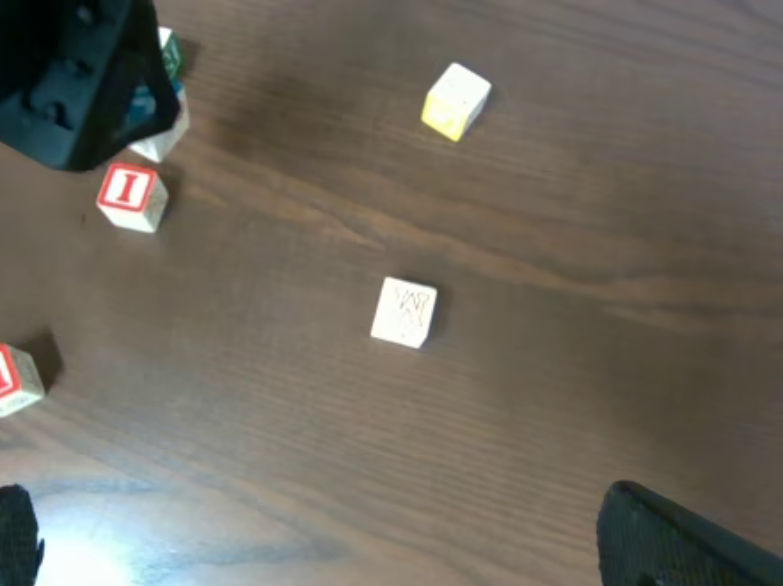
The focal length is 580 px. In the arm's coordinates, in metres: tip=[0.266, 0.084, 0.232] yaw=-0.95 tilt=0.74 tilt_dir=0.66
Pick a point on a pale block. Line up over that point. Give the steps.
Pale block: pixel (407, 302)
Spot straight below the gripper: (325, 508)
Error right in the image ≈ 0.047 m
Error up in the image ≈ 0.112 m
Image right, in the arm's axes = (cos(yaw), sin(yaw)) = (cos(-0.95), sin(-0.95)) = (0.582, -0.813)
Image up, in the arm's axes = (-sin(yaw), cos(yaw)) = (0.813, 0.582)
Move = error right × image right + error up × image up = 0.047 × (0.582, -0.813) + 0.112 × (0.813, 0.582) = (0.118, 0.027) m
Target = tip + move = (0.266, 0.084) + (0.118, 0.027) = (0.384, 0.111) m
Length of the move = √(0.118² + 0.027²) = 0.121 m
Already lined up (within 0.02 m)? 0.121 ≥ 0.02, so no
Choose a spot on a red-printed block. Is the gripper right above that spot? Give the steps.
Red-printed block: pixel (134, 194)
Spot straight below the gripper: (325, 508)
Error right in the image ≈ -0.116 m
Error up in the image ≈ 0.180 m
Image right, in the arm's axes = (cos(yaw), sin(yaw)) = (cos(-0.95), sin(-0.95)) = (0.582, -0.813)
Image up, in the arm's axes = (-sin(yaw), cos(yaw)) = (0.813, 0.582)
Move = error right × image right + error up × image up = -0.116 × (0.582, -0.813) + 0.180 × (0.813, 0.582) = (0.079, 0.199) m
Target = tip + move = (0.266, 0.084) + (0.079, 0.199) = (0.345, 0.283) m
Length of the move = √(0.079² + 0.199²) = 0.214 m
Lined up (within 0.02 m)? 0.214 ≥ 0.02, so no
